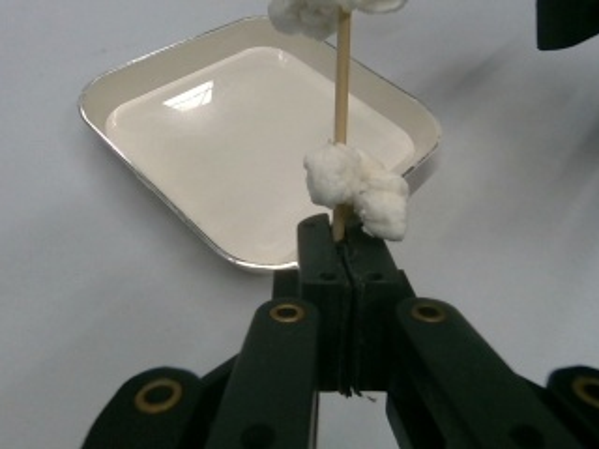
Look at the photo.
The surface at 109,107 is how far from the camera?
8.5 inches
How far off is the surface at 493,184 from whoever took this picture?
9.1 inches
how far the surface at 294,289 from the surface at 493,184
7.3 inches
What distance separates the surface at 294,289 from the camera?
3.5 inches
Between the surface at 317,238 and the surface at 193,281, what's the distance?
3.7 inches
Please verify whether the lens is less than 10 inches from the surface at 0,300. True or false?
true
